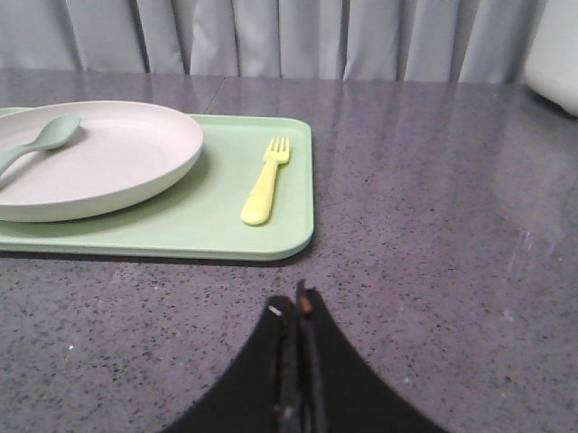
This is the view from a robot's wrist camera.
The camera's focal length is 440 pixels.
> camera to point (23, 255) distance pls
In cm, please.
30.8 centimetres
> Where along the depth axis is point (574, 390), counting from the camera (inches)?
8.7 inches
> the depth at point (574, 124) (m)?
0.558 metres
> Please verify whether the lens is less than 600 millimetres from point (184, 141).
yep
